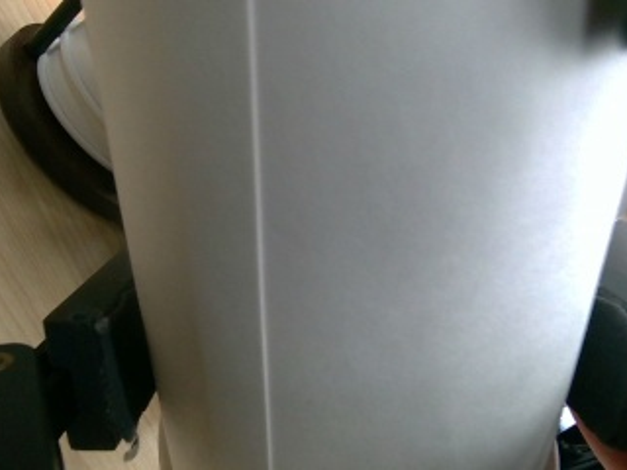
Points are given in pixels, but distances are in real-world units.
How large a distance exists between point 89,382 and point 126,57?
1.95 inches

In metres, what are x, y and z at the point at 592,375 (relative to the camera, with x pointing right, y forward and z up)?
(0.047, 0.071, -0.023)

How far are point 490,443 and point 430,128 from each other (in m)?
0.05

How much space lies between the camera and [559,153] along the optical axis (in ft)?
0.15

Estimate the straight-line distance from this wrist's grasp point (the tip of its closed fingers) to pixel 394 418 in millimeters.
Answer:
59

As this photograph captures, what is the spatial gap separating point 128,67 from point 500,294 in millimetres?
50

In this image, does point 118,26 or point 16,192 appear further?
point 16,192

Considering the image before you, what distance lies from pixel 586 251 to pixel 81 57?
183mm

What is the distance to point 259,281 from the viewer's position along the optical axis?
1.93 inches

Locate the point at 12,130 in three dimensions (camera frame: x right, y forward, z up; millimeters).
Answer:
(-118, 165, 41)

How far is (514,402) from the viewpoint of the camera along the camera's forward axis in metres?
0.06

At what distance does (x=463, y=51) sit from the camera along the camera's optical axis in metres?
0.04

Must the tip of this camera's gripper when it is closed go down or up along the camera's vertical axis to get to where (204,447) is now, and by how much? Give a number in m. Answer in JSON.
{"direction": "down", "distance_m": 0.027}

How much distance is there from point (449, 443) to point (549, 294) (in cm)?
2.5

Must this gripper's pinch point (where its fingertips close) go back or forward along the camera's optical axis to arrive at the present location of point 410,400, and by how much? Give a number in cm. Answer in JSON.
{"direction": "back", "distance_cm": 5.7}

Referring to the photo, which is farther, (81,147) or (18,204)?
(81,147)

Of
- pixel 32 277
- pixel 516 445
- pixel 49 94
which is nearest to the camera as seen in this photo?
pixel 516 445

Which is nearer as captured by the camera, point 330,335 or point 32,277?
point 330,335

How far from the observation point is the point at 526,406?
0.06 meters

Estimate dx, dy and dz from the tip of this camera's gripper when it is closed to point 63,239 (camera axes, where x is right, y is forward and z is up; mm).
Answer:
(-105, 51, 5)

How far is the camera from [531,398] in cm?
6.1

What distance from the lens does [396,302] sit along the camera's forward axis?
50 millimetres

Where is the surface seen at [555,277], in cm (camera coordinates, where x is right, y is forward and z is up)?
(3.0, 5.3, -0.5)

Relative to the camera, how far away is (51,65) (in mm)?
171

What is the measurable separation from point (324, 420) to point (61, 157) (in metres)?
0.16

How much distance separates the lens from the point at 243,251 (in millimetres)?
48

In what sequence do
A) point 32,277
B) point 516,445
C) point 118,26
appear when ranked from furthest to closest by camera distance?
point 32,277
point 516,445
point 118,26
